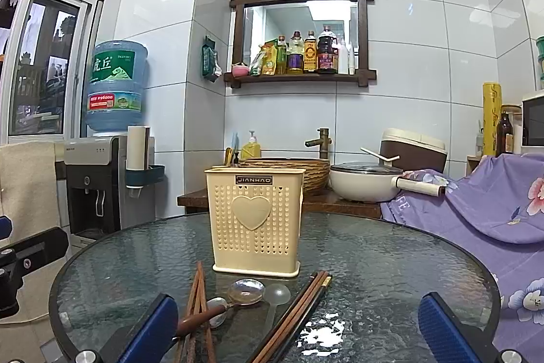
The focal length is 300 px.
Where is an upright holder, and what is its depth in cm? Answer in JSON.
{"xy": [256, 220], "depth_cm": 42.5}
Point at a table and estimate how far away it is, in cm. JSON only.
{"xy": [394, 264], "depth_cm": 49.8}
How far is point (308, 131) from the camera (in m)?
1.475
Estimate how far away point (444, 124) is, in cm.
133.8
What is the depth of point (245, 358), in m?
0.252
